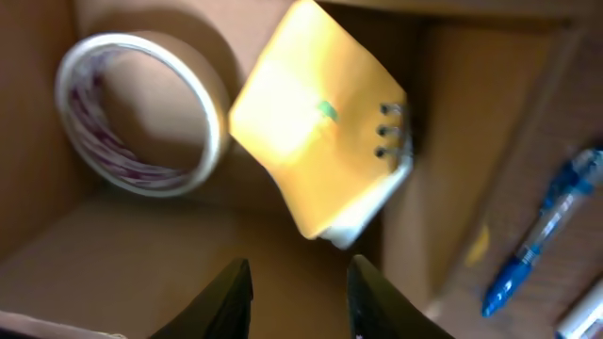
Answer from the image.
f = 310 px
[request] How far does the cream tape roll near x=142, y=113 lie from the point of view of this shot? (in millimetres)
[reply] ~183mm
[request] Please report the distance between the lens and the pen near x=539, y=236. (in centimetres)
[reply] ~18.4cm
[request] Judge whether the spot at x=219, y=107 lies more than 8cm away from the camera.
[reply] yep
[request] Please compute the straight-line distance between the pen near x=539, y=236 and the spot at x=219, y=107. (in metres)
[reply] ~0.203m
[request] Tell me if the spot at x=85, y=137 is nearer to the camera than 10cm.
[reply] nope
